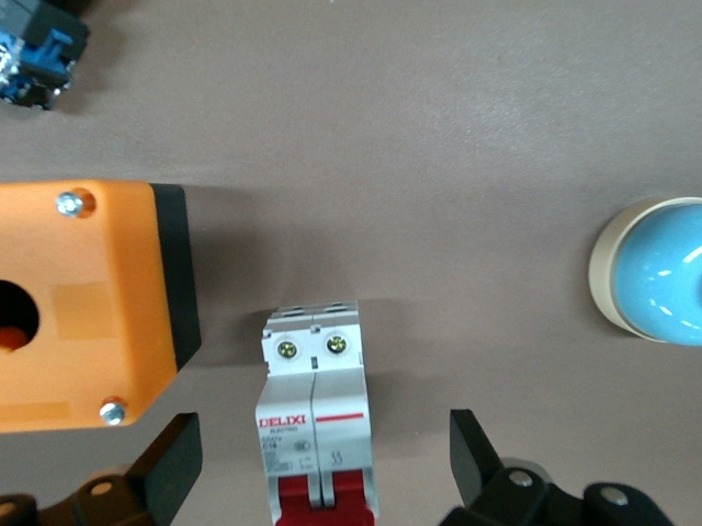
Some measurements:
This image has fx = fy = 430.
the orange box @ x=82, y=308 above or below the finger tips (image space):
above
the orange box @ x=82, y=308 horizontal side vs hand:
left
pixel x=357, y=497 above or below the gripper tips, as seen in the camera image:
below
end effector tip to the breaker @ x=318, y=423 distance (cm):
3.3
